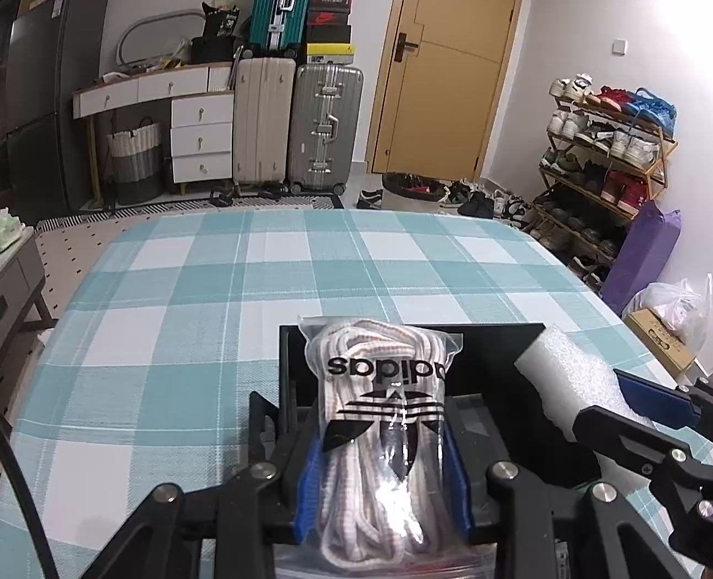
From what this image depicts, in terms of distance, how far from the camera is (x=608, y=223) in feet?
4.159

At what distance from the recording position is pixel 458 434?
90 millimetres

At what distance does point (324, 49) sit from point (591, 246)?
166.8 cm

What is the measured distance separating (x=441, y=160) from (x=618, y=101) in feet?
4.897

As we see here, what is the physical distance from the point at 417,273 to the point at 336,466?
31.7cm

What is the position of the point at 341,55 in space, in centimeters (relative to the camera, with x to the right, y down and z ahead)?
(-10.7, -126.4, 149.9)

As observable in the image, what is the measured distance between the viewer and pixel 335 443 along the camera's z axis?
0.096 m

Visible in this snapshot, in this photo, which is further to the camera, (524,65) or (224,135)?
(524,65)

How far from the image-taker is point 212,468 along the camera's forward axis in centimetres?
17.3

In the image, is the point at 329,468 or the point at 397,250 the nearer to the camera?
the point at 329,468

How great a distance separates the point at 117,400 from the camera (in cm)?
19.7

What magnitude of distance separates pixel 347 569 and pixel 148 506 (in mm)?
59

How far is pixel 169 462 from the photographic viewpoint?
16.9 cm

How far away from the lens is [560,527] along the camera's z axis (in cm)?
5.4

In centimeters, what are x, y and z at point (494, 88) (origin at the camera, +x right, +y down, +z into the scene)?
(98.7, -154.7, 207.0)

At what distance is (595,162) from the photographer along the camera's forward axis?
1.322 metres

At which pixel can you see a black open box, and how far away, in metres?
(498, 339), 0.204 metres

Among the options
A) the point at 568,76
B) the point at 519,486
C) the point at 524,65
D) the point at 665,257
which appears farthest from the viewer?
the point at 524,65
